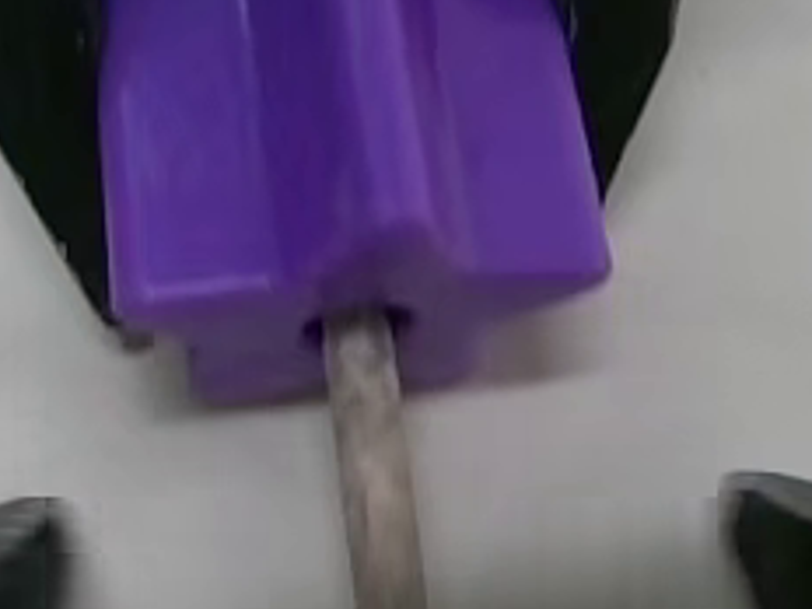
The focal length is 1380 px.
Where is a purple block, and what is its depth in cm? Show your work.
Pixel: (334, 89)
Endpoints: (104, 117), (571, 76)
Apparent span = √((571 - 104)² + (117 - 76)²) = 469 px
Actual span ≈ 3.2 cm
Depth = focal length · actual span / apparent span = 1380 · 3.2 / 469 = 9.4 cm
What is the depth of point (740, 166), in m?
0.111
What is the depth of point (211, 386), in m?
0.103
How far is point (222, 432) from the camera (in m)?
0.106
